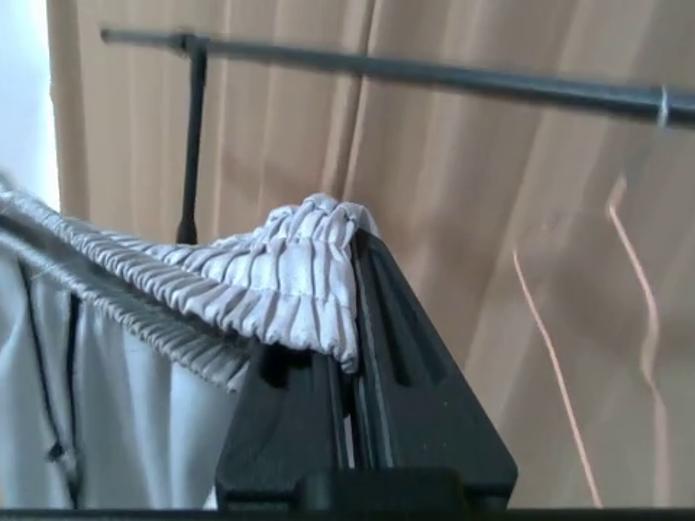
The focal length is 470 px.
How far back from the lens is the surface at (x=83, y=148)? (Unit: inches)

47.0 in

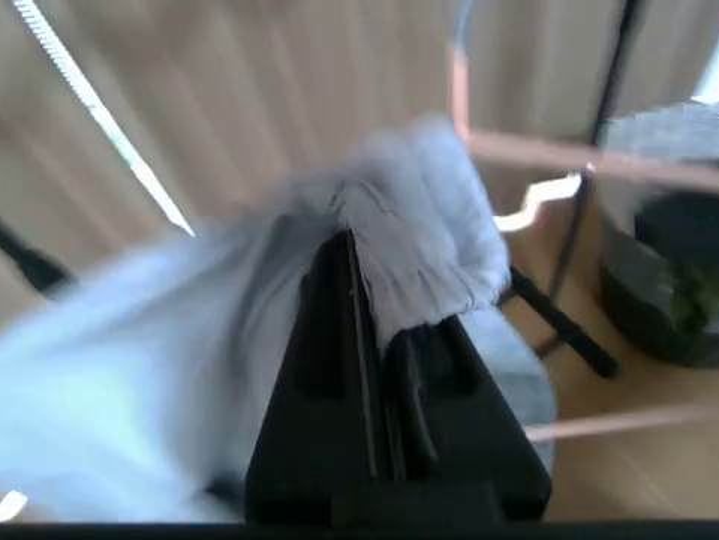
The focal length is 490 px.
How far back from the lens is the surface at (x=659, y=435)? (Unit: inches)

40.5 in

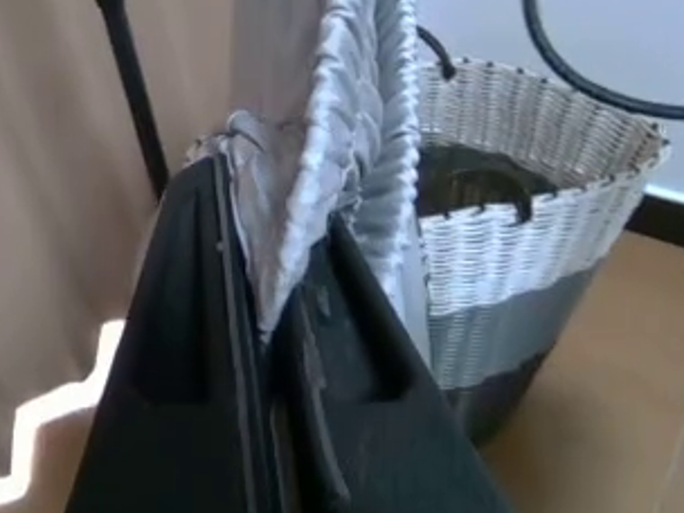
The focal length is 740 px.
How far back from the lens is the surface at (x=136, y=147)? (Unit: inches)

42.4 in

